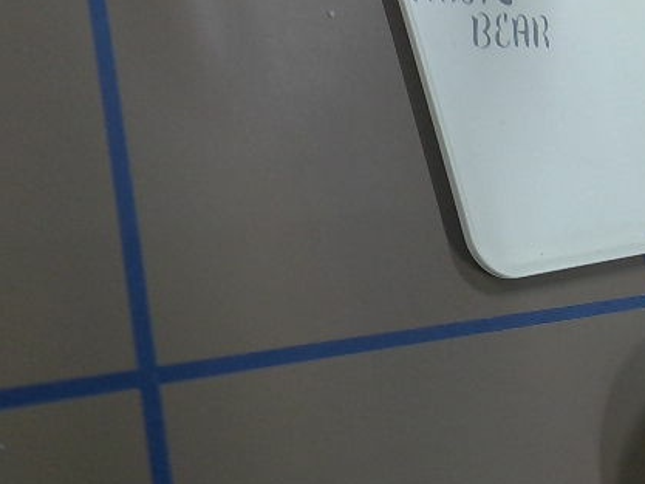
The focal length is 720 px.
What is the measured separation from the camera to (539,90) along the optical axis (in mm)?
555

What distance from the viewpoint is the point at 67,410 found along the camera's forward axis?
0.357 m

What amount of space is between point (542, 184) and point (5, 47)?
0.360 m

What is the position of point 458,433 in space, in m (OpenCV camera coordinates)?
(0.086, 0.122, 0.444)

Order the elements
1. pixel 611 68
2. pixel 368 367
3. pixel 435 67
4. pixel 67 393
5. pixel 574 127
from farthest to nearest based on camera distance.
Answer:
pixel 611 68
pixel 574 127
pixel 435 67
pixel 368 367
pixel 67 393

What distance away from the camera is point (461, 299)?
1.551ft

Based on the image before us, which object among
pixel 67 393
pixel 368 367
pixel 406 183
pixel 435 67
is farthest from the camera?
pixel 435 67

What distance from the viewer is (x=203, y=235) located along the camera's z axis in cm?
41.2

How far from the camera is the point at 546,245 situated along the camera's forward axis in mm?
514

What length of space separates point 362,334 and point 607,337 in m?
0.204

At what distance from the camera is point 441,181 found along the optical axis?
19.40 inches

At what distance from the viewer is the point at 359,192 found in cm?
46.3

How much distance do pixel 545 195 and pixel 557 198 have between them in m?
0.011

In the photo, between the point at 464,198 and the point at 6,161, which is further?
the point at 464,198

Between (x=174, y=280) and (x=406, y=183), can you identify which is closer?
(x=174, y=280)

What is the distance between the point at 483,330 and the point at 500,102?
6.88 inches

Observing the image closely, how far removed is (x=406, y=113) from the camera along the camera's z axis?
496 millimetres

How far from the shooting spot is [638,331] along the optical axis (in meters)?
0.532

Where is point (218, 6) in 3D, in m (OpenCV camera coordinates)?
(-0.063, -0.144, 0.458)

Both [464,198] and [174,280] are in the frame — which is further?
[464,198]

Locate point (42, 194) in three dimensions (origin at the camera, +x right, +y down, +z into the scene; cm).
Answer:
(-14.4, -2.4, 38.3)

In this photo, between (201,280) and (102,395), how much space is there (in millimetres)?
81

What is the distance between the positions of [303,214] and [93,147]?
0.405 feet
